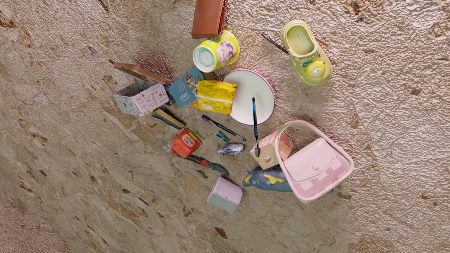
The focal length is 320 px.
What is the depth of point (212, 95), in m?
1.001
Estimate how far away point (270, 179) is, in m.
1.043
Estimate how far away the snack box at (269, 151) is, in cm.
104.7
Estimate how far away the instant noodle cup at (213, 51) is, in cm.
96.1
